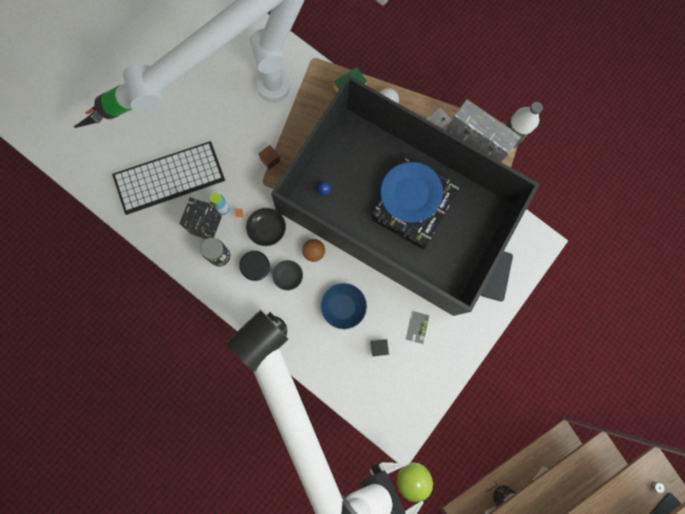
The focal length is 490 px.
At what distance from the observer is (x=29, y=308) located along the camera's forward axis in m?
2.027

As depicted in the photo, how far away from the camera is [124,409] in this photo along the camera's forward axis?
197.5 centimetres

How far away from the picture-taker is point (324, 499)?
78.0 centimetres

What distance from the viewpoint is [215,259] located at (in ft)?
4.296

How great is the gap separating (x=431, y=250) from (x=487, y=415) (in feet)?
3.192

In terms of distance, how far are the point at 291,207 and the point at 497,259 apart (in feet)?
1.826

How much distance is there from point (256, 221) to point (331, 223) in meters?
0.220

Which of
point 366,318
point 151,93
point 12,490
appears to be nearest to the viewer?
point 151,93

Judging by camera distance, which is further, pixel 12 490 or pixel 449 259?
pixel 12 490

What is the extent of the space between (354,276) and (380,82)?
0.619 metres

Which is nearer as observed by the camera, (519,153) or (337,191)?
(337,191)

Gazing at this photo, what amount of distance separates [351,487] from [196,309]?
3.155 ft

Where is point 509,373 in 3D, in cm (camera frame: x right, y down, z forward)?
(71.2, 49.7, 208.1)

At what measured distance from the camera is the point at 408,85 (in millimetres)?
2301

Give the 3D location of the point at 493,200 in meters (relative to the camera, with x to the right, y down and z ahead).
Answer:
(0.457, -0.170, 1.481)

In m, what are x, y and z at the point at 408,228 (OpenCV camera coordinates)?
(0.185, -0.081, 1.386)

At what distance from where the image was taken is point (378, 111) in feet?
4.668

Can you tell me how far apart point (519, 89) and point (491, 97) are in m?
0.142

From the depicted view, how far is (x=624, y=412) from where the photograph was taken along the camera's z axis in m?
2.077

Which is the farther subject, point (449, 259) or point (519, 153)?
point (519, 153)

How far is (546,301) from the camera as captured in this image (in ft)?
7.042

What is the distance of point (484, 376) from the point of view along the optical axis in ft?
6.804

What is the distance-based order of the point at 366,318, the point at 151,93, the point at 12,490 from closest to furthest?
the point at 151,93, the point at 366,318, the point at 12,490
